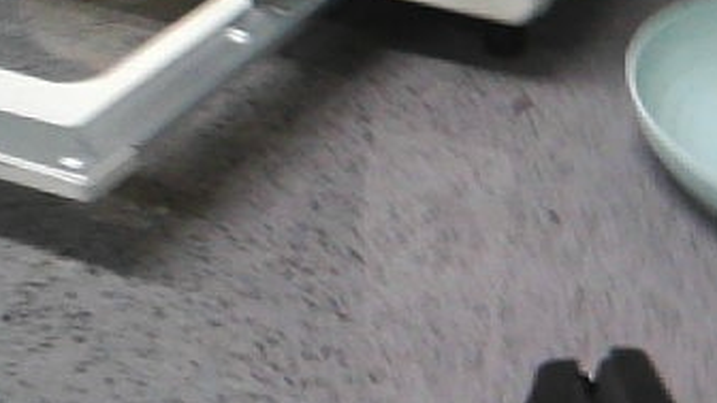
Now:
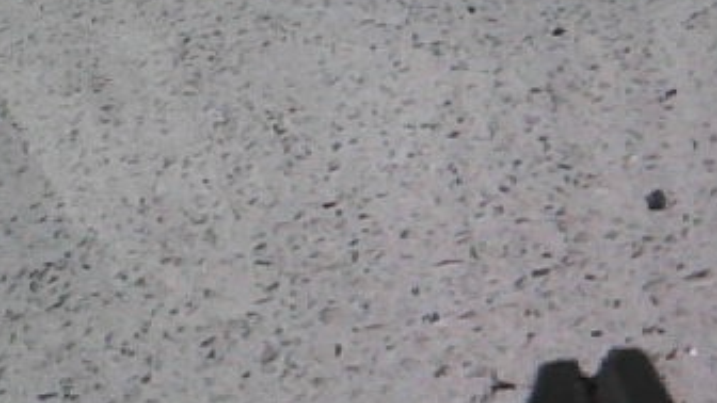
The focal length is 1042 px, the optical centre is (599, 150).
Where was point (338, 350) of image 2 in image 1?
out of view
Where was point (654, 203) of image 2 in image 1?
out of view
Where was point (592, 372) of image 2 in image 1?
on the gripper
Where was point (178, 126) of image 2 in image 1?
hidden
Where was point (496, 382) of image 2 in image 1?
out of view
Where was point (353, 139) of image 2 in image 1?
out of view
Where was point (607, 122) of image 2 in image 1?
out of view
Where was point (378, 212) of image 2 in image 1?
out of view
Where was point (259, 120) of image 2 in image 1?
out of view
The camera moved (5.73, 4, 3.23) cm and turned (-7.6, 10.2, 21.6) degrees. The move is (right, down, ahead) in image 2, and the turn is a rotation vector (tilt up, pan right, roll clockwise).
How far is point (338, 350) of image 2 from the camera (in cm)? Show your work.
Match in image 1: out of view, so can't triangulate
Depth ≈ 18.1 cm
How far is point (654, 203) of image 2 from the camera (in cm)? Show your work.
Match in image 1: out of view, so can't triangulate
Depth ≈ 20.2 cm
